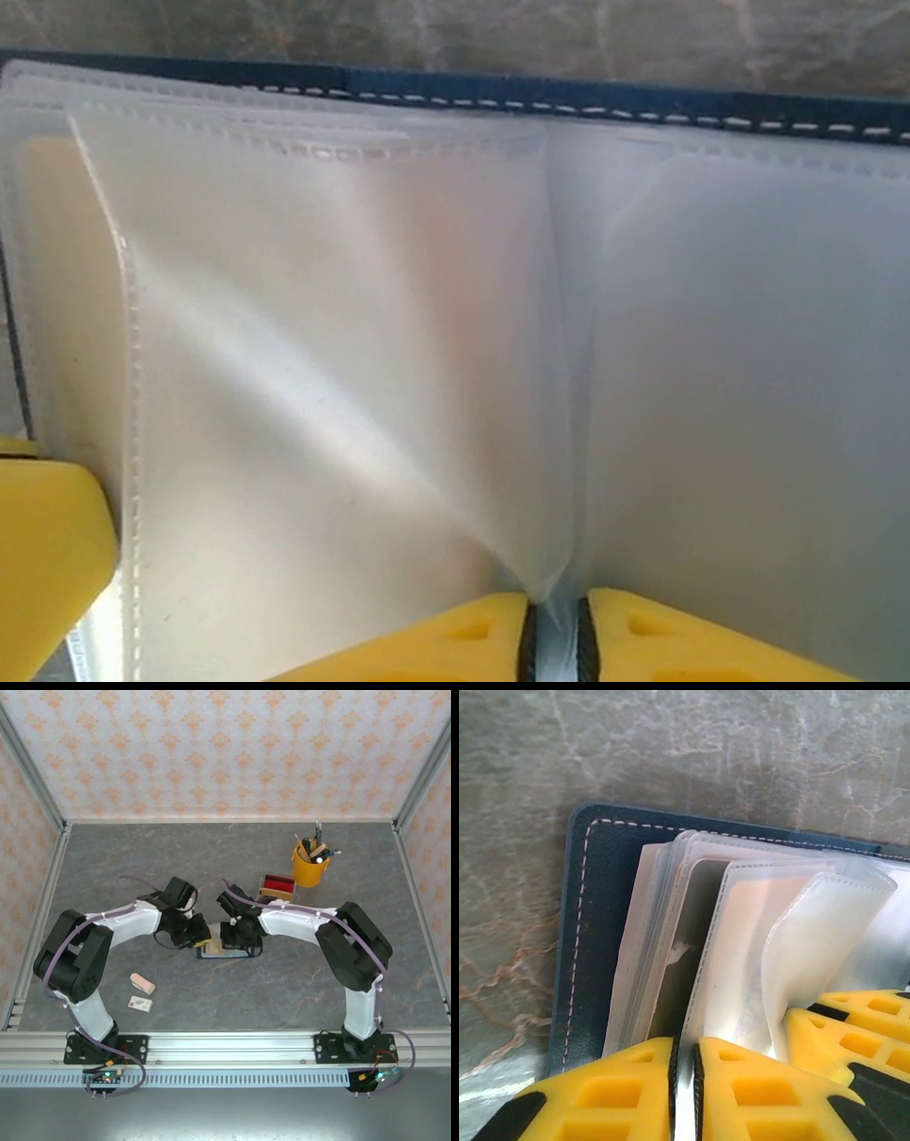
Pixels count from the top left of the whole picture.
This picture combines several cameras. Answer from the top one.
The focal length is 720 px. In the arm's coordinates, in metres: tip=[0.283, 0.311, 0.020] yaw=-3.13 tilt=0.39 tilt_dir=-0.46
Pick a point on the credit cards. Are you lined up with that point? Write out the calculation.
Credit cards: at (52, 267)
Going straight down, the gripper lands at: (563, 618)
Error right in the picture ≈ -0.073 m
Error up in the picture ≈ 0.043 m
Picture right, in the arm's axes = (cos(yaw), sin(yaw)) = (cos(-3.13), sin(-3.13)) = (-1.000, -0.012)
Picture up, in the arm's axes = (-sin(yaw), cos(yaw)) = (0.012, -1.000)
Move = error right × picture right + error up × picture up = -0.073 × (-1.000, -0.012) + 0.043 × (0.012, -1.000) = (0.074, -0.042) m
Target = tip + move = (0.283, 0.311) + (0.074, -0.042) = (0.357, 0.269) m
Distance to move = √(0.074² + (-0.042)²) = 0.085 m
Lined up (within 0.02 m)? 0.085 ≥ 0.02, so no
